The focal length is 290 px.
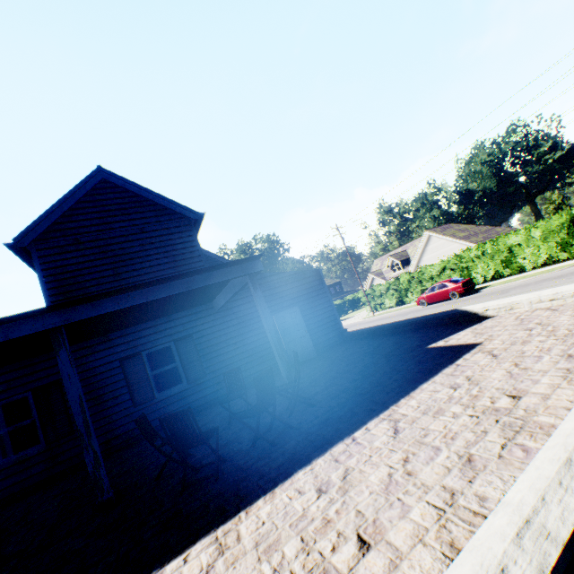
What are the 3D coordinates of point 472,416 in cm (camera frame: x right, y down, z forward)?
(214, 150, 332)

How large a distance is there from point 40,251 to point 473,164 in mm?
88814

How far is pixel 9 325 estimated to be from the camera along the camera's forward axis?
15.2 ft

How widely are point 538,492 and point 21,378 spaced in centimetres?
1139

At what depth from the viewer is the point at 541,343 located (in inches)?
180

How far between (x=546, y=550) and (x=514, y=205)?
102 metres

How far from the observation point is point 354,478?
3025 millimetres

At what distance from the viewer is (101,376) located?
9102mm

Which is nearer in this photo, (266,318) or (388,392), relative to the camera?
(388,392)

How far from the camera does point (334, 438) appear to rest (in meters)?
4.10

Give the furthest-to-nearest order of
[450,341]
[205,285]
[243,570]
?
[450,341]
[205,285]
[243,570]

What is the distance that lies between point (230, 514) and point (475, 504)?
251 centimetres

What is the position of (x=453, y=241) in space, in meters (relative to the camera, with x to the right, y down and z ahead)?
(21.00, -5.72, 36.22)

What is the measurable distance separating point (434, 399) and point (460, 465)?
5.12ft

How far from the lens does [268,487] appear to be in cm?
349

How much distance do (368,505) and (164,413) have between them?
8.74 m

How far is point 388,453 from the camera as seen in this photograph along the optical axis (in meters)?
3.23

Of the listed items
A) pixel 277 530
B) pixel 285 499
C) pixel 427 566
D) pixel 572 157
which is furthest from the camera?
pixel 572 157

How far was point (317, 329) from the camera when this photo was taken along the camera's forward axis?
12781 millimetres

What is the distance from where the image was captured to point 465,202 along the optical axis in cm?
7500

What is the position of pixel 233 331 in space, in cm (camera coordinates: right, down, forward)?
(-208, 173, 1120)

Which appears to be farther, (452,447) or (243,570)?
(452,447)

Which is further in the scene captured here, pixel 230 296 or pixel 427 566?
pixel 230 296
